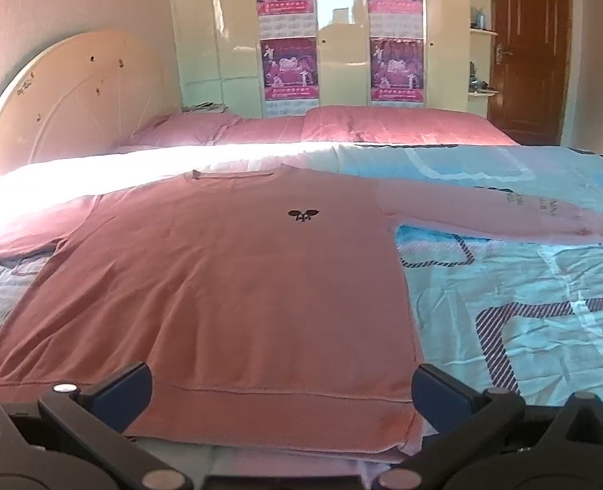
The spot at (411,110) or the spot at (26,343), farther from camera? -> the spot at (411,110)
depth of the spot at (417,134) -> approx. 1.64 m
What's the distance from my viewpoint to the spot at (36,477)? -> approx. 0.05 m
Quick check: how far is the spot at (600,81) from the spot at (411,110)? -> approx. 2.00 m
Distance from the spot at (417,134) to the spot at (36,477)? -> approx. 1.76 m
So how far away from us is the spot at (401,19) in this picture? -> approx. 2.39 m
